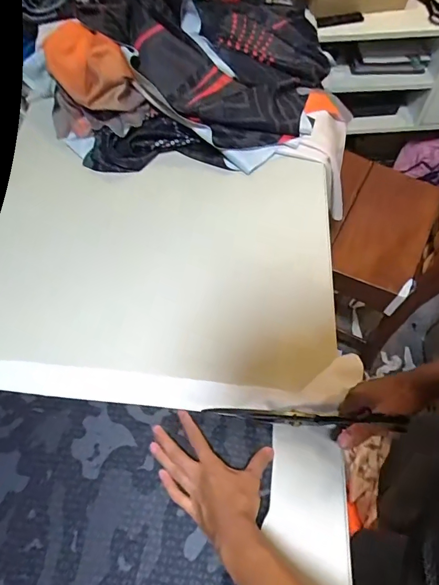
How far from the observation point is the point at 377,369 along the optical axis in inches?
52.86

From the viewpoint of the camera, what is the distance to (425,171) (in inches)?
63.66

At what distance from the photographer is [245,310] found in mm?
899

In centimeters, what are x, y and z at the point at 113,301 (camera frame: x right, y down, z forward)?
(-21.5, 1.8, 84.9)

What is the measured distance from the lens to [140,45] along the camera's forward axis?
709 millimetres

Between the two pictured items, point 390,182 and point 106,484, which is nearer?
point 106,484

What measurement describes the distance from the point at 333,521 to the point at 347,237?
0.749m

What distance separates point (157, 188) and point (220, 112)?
0.590 ft

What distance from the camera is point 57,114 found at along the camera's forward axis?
804 mm

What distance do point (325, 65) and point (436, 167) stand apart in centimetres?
97.8

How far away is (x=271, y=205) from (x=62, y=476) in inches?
22.63

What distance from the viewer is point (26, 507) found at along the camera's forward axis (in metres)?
0.504

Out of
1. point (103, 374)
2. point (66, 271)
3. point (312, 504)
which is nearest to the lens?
point (312, 504)

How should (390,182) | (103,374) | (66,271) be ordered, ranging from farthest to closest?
(390,182), (66,271), (103,374)

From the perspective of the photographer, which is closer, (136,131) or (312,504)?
(312,504)

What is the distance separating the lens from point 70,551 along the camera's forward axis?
479 millimetres

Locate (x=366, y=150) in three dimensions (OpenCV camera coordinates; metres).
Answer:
(0.598, -0.577, 1.699)

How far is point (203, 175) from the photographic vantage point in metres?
0.784

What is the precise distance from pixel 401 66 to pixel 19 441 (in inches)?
56.28

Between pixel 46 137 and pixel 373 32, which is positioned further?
pixel 373 32

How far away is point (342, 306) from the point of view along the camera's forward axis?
144.2 cm

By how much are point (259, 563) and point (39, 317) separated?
24.03 inches

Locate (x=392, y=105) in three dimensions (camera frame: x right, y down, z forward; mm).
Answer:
(578, -625, 1400)
